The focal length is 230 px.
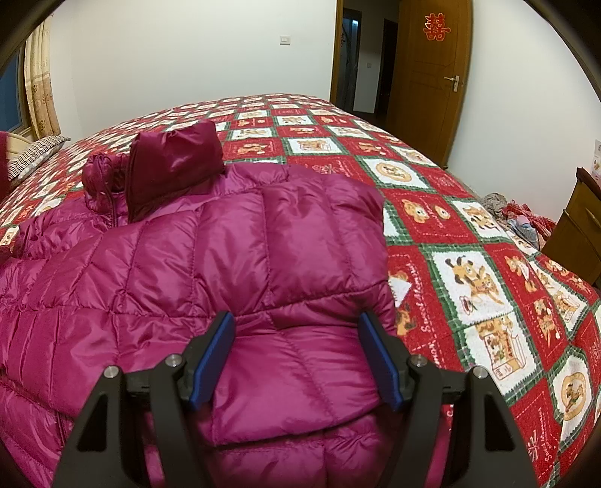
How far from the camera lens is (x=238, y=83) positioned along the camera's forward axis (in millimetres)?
1427

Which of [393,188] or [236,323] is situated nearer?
[236,323]

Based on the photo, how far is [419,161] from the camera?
1.043 ft

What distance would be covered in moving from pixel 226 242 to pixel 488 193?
6.356 ft

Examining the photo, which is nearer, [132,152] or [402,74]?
[132,152]

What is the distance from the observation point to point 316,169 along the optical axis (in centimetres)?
25.4

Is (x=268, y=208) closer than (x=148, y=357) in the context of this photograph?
No

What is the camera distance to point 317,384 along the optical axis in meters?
0.086

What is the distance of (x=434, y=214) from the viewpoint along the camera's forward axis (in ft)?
0.672

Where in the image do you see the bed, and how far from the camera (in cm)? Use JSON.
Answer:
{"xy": [469, 262], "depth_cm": 15.6}

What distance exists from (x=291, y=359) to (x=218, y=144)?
185 mm

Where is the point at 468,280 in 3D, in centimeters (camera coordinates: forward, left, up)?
(14.3, -13.7, -1.9)

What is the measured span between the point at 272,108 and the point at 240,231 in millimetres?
560

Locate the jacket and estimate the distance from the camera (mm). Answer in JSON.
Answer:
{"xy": [225, 262], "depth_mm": 121}

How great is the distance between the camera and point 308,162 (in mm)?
268

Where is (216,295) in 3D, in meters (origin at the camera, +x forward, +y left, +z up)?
(0.112, 0.039, -0.020)

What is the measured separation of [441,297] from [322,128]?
37.6 centimetres

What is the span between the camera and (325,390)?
0.084 meters

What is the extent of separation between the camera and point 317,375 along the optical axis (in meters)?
0.089
